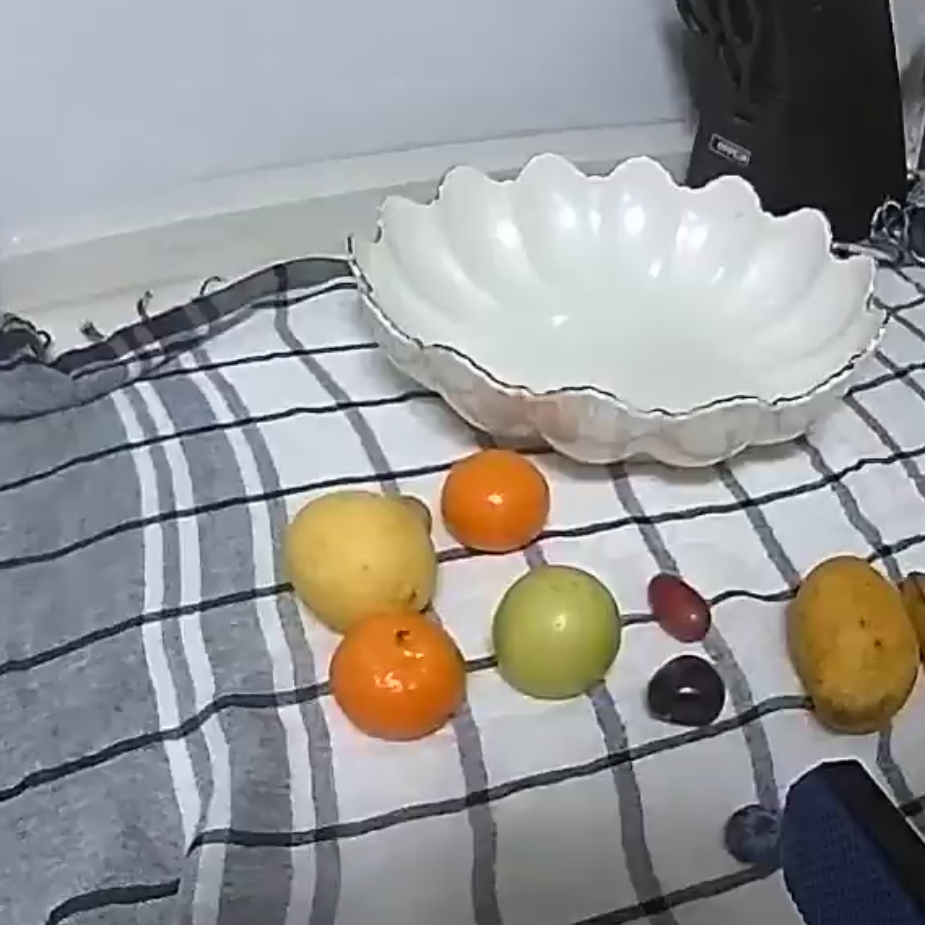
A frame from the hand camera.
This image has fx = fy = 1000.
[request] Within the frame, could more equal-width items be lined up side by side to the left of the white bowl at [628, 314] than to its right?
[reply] Yes.
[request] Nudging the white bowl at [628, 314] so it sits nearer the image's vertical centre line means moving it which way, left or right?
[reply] Left.
